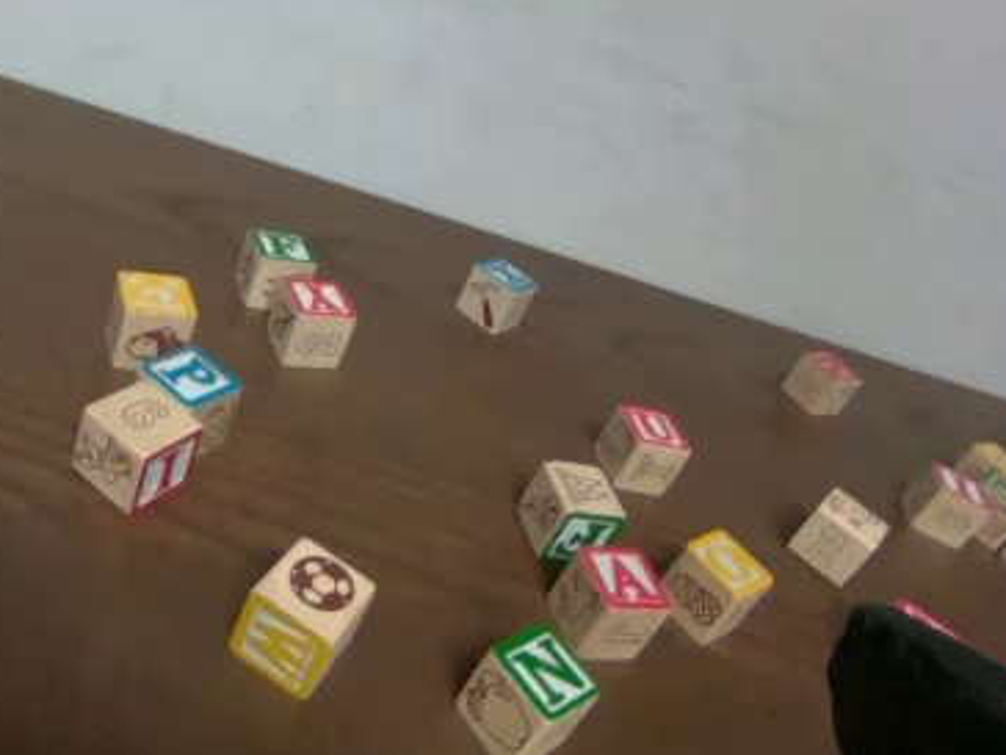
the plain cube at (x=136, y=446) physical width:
1.6 inches
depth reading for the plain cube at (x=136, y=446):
11.8 inches
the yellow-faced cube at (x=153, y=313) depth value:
14.4 inches
